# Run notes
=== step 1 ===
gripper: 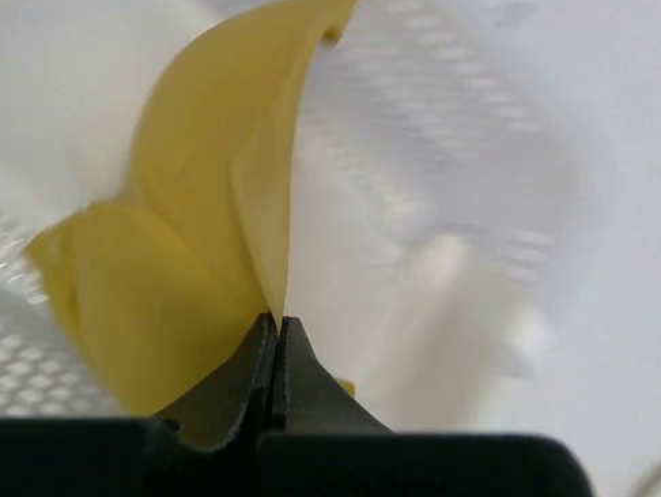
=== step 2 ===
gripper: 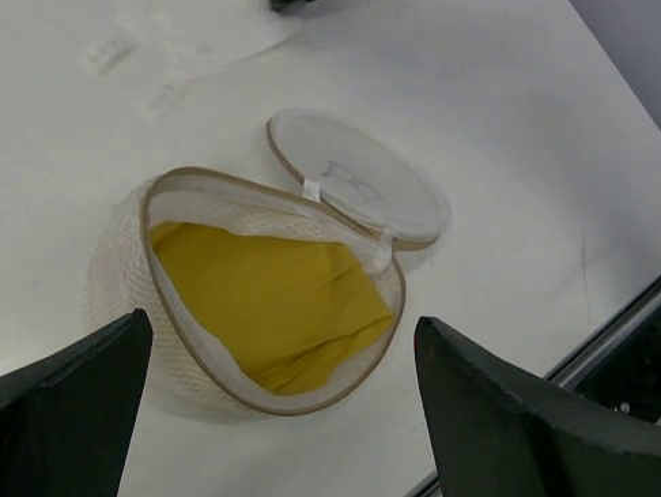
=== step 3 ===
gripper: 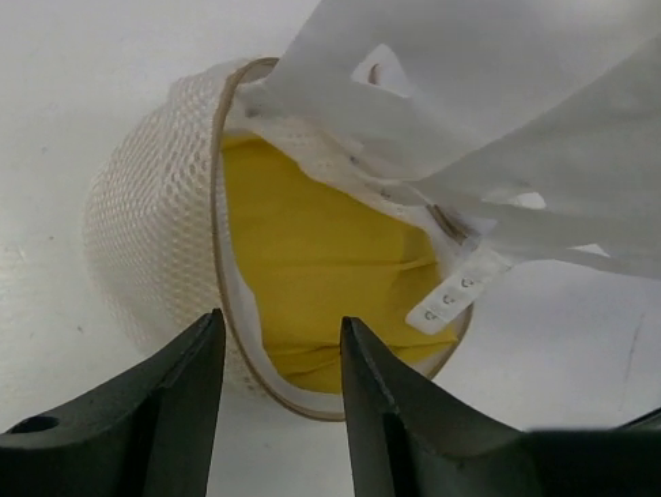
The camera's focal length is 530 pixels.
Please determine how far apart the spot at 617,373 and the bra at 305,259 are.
roughly 34.4 cm
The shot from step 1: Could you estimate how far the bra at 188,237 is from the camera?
roughly 22.3 cm
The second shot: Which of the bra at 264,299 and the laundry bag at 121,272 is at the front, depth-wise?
the laundry bag
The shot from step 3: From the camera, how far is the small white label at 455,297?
roughly 23.8 cm
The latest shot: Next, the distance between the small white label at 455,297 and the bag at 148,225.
roughly 13.4 cm
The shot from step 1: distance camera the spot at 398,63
roughly 32.7 cm
